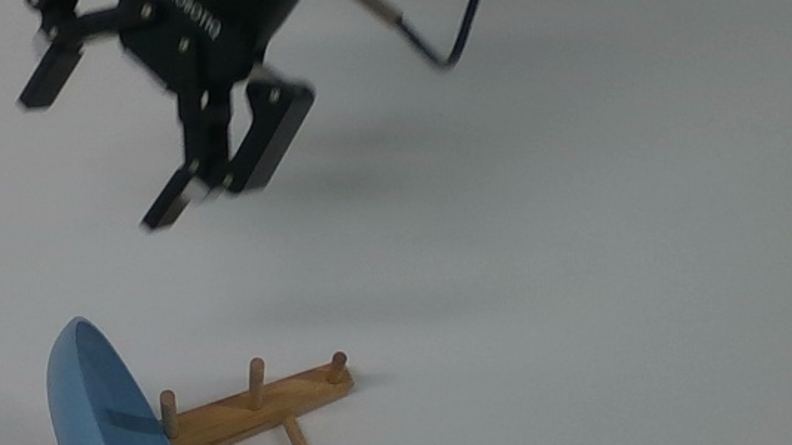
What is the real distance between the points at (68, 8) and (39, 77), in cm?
3.8
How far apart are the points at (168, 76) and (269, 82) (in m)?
0.050
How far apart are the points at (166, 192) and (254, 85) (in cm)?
6.8
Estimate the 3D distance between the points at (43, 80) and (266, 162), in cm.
12.4
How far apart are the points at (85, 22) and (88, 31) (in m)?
0.005
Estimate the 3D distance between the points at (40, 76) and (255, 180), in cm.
12.2
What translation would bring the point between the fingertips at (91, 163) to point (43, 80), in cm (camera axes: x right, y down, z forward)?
-2.4, -4.1, -0.1
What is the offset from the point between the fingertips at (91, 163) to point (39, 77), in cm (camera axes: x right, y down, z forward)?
-2.5, -4.2, -0.6
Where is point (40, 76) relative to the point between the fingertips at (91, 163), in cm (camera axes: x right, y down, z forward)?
-2.4, -4.3, -0.6
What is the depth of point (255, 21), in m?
0.590
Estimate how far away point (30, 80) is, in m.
0.656
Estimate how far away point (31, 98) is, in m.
0.661
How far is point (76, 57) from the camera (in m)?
0.664
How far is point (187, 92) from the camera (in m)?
0.608
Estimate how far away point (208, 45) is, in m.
0.606
